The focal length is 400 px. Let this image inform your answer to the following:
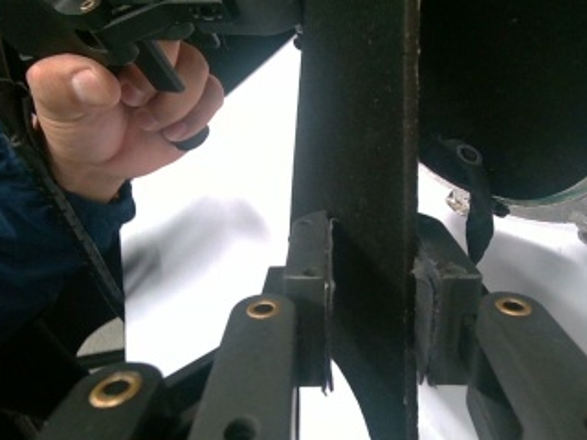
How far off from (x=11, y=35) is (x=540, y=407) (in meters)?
0.204

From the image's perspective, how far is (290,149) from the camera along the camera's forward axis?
0.299 m

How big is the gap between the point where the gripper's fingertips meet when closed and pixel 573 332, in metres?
0.076

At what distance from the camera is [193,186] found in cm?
35.9

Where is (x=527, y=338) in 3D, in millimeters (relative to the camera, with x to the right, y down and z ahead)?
(34, 17, 55)

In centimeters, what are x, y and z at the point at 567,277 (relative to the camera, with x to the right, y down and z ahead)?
(9.5, 2.0, 12.9)

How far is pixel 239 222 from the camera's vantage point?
0.909 feet

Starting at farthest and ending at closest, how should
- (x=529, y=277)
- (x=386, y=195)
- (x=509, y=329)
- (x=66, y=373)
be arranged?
(x=66, y=373) → (x=529, y=277) → (x=386, y=195) → (x=509, y=329)

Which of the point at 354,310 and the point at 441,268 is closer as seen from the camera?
the point at 441,268

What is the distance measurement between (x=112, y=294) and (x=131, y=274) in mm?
30

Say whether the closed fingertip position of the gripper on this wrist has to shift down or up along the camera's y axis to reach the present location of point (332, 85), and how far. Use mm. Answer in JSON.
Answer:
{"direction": "up", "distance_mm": 40}

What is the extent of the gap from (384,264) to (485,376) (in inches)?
1.12

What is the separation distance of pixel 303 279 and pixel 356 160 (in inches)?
1.32

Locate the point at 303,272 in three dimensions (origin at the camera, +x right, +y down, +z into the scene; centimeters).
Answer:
(0.2, 1.0, 7.4)

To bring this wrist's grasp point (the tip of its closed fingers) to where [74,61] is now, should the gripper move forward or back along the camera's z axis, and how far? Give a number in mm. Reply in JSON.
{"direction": "forward", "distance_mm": 52}

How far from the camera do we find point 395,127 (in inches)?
3.14

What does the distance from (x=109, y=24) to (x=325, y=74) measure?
8.2 centimetres

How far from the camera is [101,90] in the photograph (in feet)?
0.540

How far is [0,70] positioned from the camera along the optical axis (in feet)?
0.687

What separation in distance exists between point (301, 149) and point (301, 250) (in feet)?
0.164

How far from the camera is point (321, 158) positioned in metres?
0.107

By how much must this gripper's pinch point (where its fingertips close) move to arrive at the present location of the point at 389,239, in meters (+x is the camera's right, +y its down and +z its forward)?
(0.000, -0.002, -0.030)

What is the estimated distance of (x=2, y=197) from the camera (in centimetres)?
25.2

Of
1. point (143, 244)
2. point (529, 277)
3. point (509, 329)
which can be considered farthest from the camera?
point (143, 244)

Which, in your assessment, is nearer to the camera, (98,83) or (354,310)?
(354,310)

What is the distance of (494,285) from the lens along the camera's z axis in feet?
0.475
